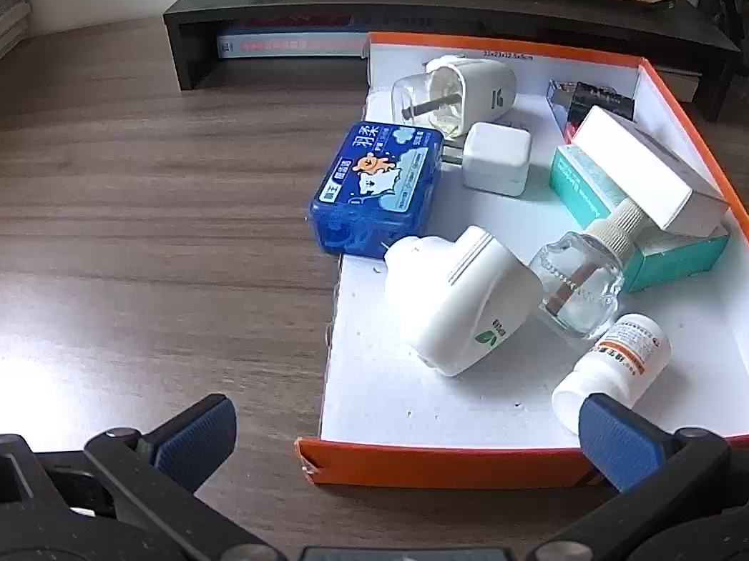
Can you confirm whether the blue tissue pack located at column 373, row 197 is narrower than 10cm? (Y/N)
Y

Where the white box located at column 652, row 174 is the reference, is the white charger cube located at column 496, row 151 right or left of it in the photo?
left

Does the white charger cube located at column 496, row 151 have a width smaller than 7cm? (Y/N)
Y

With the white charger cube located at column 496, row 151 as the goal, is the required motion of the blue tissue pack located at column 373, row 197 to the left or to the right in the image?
right

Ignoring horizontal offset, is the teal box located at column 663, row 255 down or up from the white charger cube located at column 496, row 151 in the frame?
down

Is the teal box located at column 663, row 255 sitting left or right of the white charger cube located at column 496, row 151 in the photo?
right

